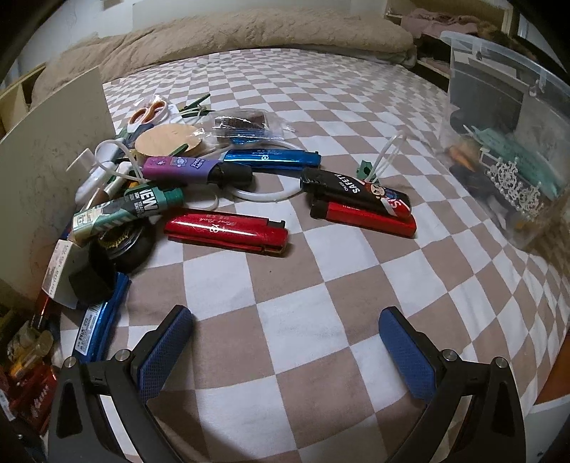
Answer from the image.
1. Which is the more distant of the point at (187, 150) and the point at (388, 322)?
the point at (187, 150)
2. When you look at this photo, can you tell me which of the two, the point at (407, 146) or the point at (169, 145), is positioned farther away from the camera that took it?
the point at (407, 146)
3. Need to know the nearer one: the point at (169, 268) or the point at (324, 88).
the point at (169, 268)
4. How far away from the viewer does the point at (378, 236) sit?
5.6 inches
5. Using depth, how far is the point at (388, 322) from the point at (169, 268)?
4.9 inches
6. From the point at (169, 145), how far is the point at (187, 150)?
0.8 inches
